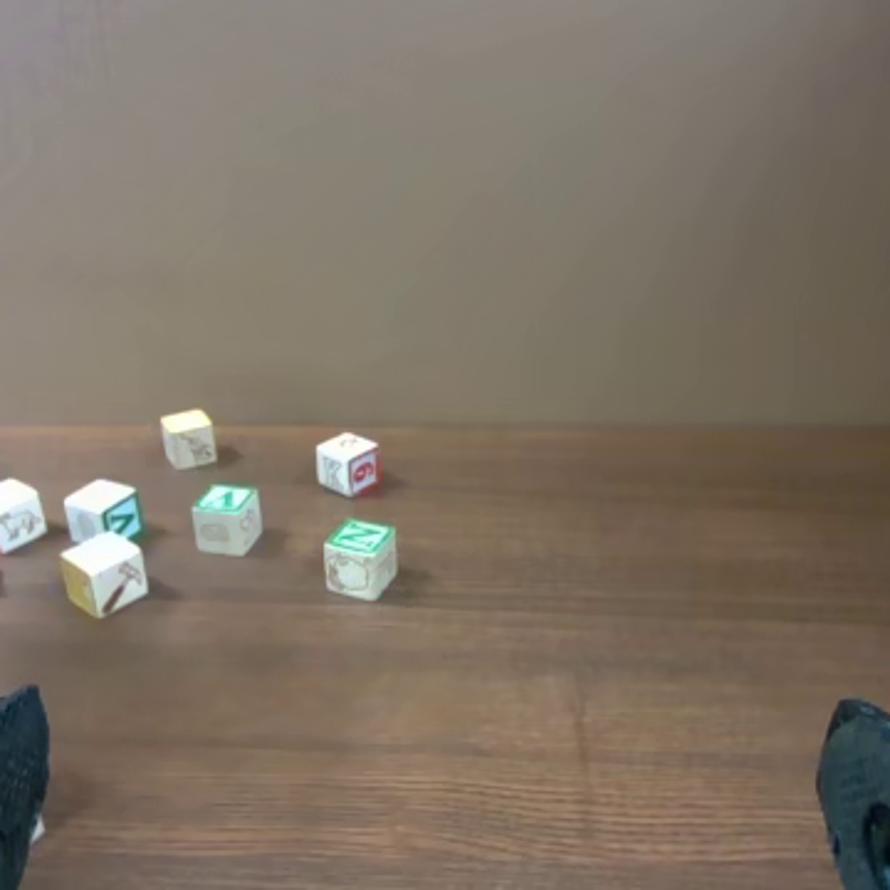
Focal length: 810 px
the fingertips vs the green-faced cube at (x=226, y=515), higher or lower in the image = lower
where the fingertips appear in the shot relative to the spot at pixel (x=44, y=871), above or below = above
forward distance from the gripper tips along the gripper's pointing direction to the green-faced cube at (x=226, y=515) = 32.7 centimetres
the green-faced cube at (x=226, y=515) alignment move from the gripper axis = left: 12.1 centimetres and down: 15.6 centimetres
